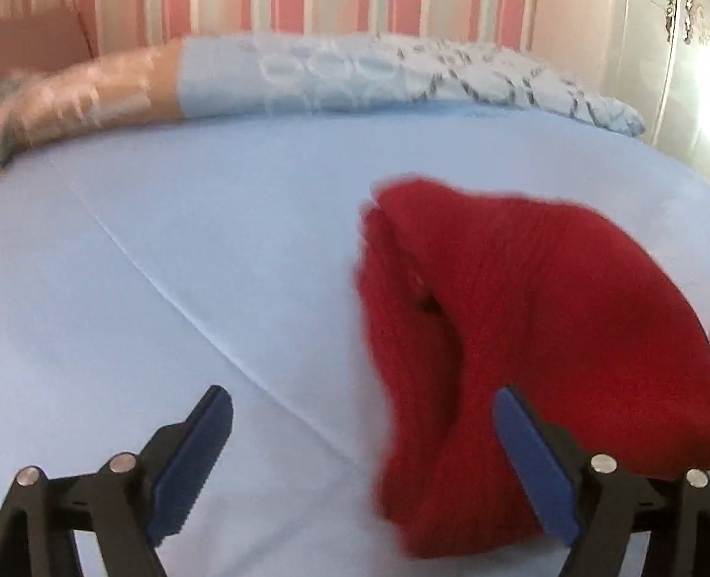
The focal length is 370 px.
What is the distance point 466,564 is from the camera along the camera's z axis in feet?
0.441

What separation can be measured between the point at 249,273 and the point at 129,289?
11.1cm

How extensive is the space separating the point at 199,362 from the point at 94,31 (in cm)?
200.2

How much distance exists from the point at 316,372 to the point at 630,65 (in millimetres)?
1606

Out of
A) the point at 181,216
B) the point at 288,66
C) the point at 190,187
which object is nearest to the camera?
the point at 181,216

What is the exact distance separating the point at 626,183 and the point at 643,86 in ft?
3.393

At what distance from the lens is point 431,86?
712 millimetres

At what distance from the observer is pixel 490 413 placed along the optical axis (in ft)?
0.437

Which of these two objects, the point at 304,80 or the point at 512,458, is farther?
the point at 304,80

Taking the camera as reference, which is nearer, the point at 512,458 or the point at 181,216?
the point at 512,458

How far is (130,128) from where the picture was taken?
2.322ft

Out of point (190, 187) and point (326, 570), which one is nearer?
point (326, 570)

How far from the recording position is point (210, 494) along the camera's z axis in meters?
0.161

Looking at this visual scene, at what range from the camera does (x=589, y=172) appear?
0.543 metres

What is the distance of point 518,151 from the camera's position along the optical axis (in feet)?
1.924

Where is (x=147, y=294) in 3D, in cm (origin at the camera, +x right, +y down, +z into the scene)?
(-17.3, 0.6, 27.6)

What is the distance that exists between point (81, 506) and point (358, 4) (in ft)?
5.946

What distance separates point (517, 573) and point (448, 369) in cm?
11.3

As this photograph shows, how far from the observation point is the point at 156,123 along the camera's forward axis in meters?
0.703

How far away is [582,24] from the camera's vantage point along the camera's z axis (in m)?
1.012

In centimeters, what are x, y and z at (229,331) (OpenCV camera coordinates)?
(-8.8, 3.0, 25.0)

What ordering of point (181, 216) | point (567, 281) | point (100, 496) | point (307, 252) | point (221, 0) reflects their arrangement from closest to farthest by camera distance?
point (100, 496), point (567, 281), point (307, 252), point (181, 216), point (221, 0)

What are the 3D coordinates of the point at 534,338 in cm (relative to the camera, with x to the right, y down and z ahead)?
(8.6, 2.4, 16.3)
